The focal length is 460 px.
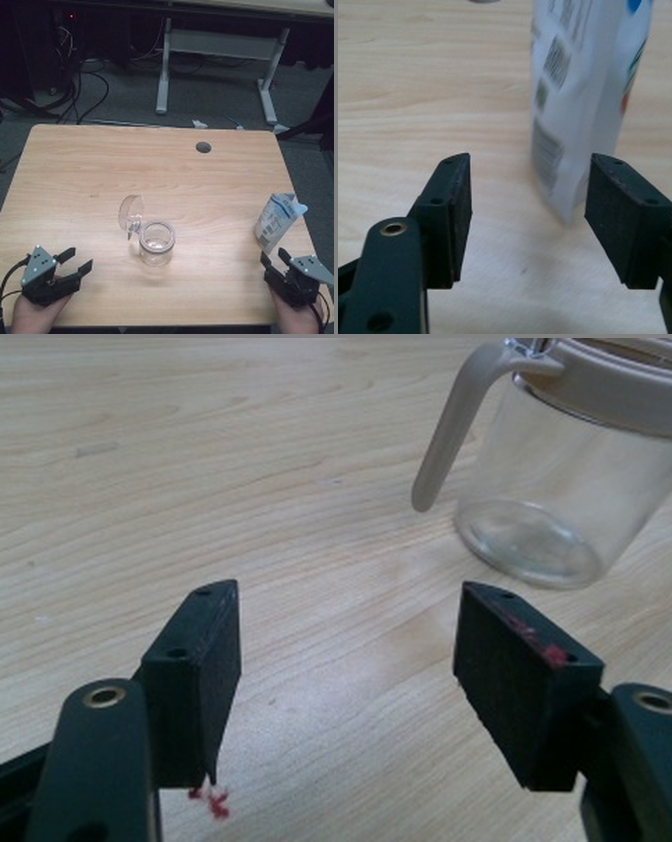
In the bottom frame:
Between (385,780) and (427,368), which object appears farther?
(427,368)

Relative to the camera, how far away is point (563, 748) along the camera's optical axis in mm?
75

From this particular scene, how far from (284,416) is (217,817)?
253mm

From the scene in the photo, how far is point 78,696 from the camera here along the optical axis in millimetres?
64

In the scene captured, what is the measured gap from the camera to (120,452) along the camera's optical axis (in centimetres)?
23.7

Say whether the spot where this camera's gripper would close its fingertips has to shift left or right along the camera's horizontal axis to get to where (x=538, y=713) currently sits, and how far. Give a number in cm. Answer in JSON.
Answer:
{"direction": "right", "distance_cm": 3.1}

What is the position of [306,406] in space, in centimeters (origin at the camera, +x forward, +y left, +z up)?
(32.0, 2.2, 12.9)

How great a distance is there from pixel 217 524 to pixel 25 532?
8.0 centimetres

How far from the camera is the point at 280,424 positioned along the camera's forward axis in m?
0.292

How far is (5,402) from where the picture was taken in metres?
0.255

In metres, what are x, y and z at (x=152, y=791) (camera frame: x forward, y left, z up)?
(0.050, 0.021, -0.023)

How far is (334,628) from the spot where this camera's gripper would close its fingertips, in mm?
62

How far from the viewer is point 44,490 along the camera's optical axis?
204 mm

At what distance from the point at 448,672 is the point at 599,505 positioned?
93mm

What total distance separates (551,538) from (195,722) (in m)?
0.180

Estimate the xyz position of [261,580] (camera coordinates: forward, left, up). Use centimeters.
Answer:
(18.7, 3.1, 0.4)

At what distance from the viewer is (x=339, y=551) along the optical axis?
210 mm

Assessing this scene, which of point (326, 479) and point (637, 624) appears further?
point (326, 479)

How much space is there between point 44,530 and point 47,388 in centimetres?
14.6

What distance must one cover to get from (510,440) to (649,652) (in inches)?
4.18

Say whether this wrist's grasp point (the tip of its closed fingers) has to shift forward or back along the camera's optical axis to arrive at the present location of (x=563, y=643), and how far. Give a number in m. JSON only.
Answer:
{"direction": "back", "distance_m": 0.036}

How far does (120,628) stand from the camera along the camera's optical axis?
6.18 inches

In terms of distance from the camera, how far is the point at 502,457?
20.1 cm

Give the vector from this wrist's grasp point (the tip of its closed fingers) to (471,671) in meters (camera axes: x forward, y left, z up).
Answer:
(-0.015, -0.027, -0.010)

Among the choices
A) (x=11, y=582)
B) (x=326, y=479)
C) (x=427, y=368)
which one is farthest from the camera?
(x=427, y=368)

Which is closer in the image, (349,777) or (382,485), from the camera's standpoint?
(349,777)

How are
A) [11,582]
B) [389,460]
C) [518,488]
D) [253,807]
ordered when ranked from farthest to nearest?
[389,460] → [518,488] → [11,582] → [253,807]
